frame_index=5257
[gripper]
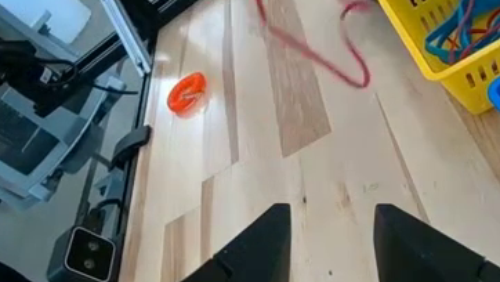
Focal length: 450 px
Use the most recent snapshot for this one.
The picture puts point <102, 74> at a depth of 79.9 cm.
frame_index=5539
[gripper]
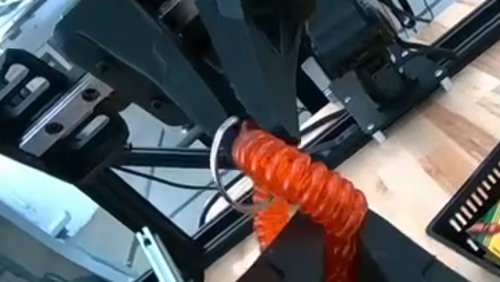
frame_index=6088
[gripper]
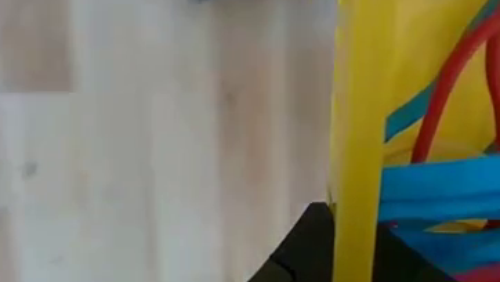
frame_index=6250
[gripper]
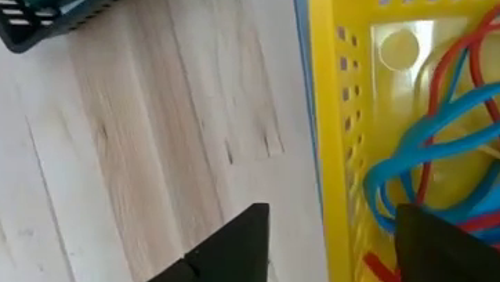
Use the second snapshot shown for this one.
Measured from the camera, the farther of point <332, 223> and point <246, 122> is point <246, 122>.
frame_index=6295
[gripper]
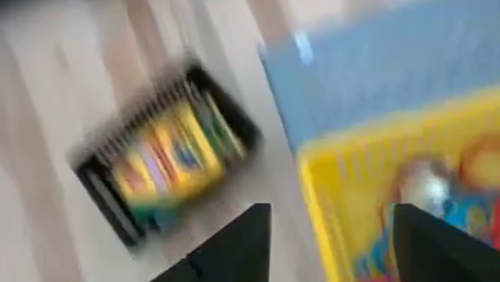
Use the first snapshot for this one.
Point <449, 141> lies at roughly 27.5 cm from the camera.
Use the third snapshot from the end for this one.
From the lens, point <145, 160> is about 30.1 cm away.
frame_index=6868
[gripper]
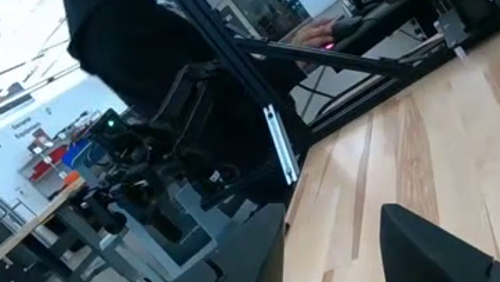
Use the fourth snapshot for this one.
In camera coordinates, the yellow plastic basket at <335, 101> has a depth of 9.2 cm.
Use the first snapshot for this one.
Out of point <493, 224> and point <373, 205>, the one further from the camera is point <373, 205>.
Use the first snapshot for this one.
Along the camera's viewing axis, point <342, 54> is 39.7 cm out.
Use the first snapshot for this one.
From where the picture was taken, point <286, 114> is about 39.8 cm away.
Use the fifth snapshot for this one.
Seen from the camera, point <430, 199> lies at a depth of 22.9 cm.
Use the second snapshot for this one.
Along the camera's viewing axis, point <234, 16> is 12.6 cm out.
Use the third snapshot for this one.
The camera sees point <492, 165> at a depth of 12.5 cm.
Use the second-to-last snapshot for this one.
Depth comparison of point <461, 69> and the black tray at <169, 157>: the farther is the black tray at <169, 157>.
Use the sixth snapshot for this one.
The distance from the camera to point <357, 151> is 66.1 cm.
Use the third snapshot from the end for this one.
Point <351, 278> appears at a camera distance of 9.8 cm.
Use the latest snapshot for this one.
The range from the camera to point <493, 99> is 49.7 cm.
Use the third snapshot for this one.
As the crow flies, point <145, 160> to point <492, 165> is 22.3 cm.
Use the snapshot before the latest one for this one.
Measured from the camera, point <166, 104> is 44.5 cm away.
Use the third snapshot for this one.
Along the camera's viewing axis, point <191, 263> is 31.1 cm out.
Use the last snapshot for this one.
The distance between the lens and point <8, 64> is 459.9 cm.
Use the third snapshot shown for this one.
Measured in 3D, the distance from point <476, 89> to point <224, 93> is 17.1 cm.
